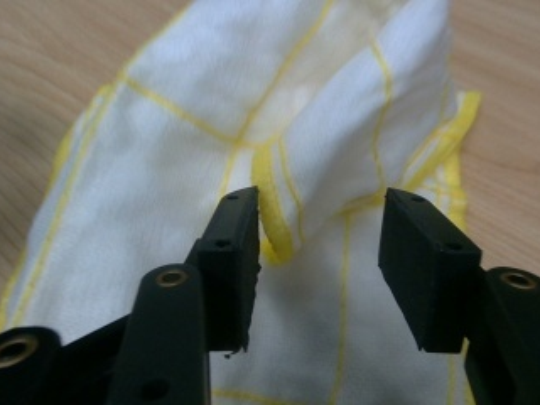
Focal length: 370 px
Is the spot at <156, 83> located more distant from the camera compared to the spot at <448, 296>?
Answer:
Yes.
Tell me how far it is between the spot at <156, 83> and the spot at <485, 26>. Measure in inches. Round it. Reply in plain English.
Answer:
It's about 8 in.
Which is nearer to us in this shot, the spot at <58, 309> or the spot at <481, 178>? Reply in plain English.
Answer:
Closer: the spot at <58, 309>
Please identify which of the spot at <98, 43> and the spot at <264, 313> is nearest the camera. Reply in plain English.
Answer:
It looks like the spot at <264, 313> is nearer.
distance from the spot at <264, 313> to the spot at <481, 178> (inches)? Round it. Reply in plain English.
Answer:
Close to 4 in.
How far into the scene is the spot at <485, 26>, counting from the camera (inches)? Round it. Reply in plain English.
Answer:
Approximately 8 in.
